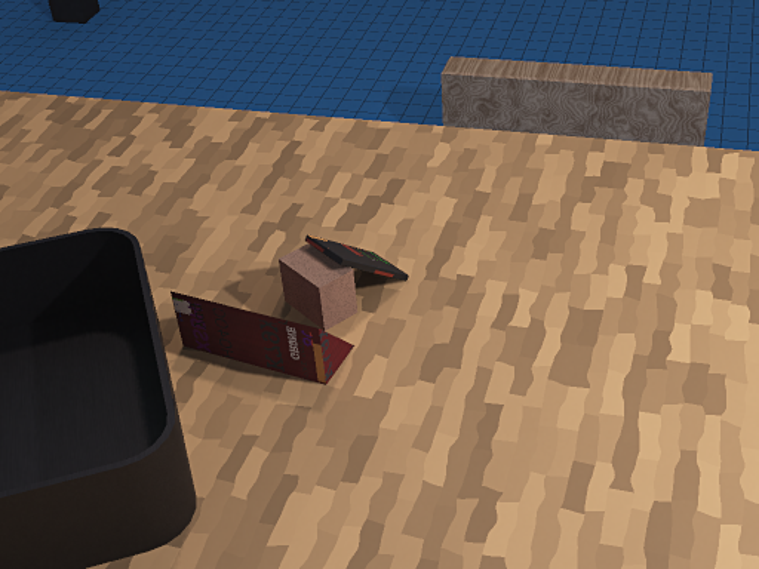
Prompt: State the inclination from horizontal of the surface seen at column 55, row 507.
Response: 90°.

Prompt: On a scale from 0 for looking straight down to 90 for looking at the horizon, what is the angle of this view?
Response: 53°.

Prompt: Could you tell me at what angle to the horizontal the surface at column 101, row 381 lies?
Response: 0°.

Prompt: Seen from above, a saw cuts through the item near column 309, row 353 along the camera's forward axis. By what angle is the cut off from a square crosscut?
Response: 25°.

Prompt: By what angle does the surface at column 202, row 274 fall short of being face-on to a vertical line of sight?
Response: 0°.

